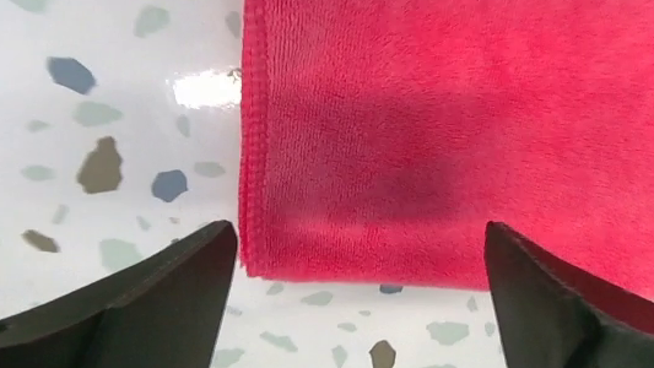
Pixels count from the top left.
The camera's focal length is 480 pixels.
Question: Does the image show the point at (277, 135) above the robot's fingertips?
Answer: yes

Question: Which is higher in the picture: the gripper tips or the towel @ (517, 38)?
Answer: the towel @ (517, 38)

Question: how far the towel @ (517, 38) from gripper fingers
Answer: 3.3 inches

